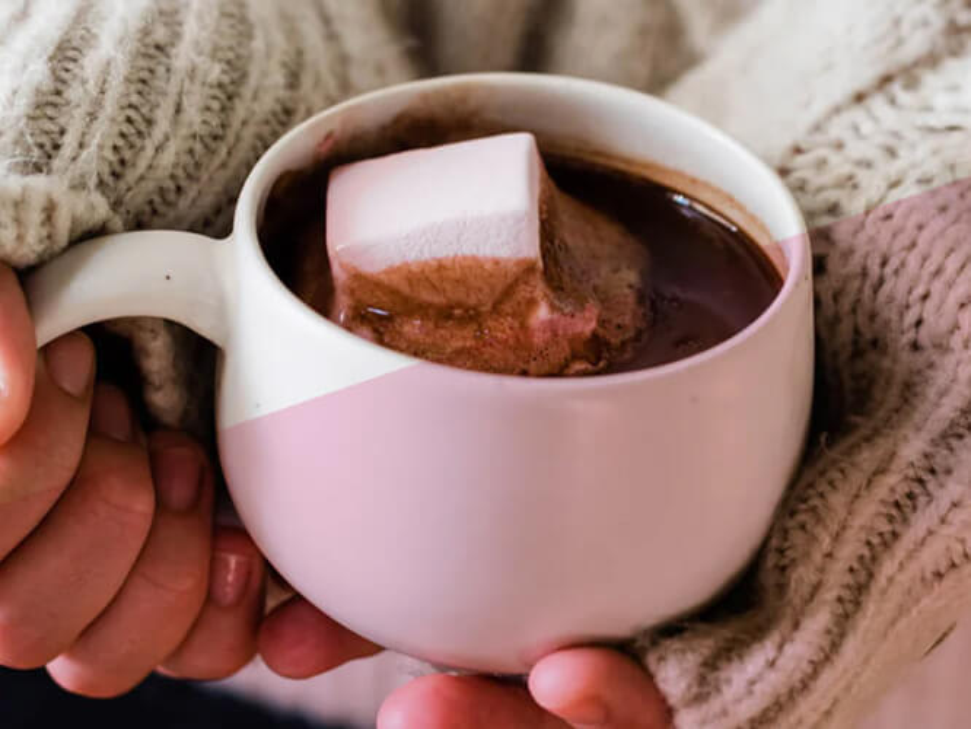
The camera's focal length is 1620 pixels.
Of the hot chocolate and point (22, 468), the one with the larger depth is the hot chocolate.
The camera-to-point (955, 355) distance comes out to 300 millimeters.
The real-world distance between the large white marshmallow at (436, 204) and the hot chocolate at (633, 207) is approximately 59 millimeters.
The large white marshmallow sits 294 millimeters from the camera.
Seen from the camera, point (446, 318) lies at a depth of 296 millimeters.
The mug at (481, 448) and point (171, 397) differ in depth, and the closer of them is the mug at (481, 448).
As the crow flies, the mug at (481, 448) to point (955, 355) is 96 millimeters.
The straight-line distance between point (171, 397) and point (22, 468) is 41 millimeters.
